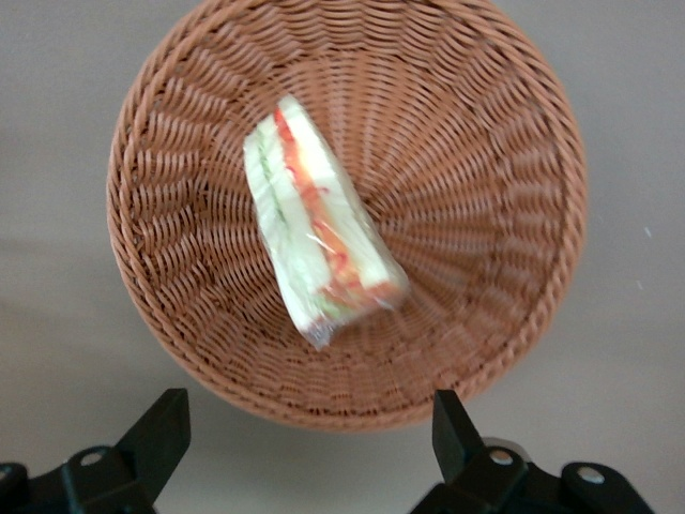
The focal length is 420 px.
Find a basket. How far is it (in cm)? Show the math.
Pixel: (439, 106)
Opposite edges: (108, 215), (584, 215)
Size in pixels = 584 - 108 = 476 px
Real size: about 29.0 cm
Distance = focal length * real size / size in pixels = 420 * 29.0 / 476 = 25.6 cm
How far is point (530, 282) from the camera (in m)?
0.275
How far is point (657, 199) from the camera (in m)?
0.303
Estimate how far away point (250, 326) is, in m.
0.320
